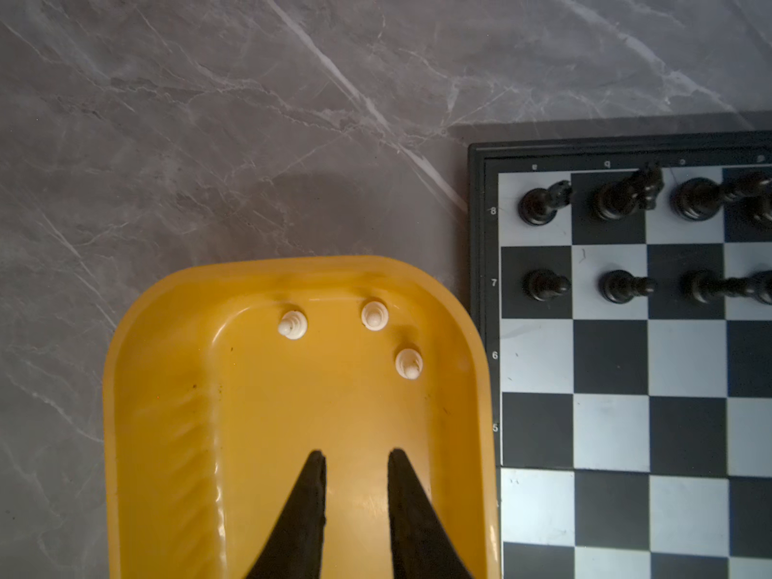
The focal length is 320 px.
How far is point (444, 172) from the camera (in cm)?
19.3
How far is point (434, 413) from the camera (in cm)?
18.6
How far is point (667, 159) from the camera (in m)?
0.163
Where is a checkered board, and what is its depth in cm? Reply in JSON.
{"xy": [663, 403], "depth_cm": 16.1}
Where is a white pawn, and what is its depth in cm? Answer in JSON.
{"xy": [293, 326], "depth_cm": 18.5}
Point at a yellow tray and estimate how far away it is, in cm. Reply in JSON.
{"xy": [225, 399], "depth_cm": 20.0}
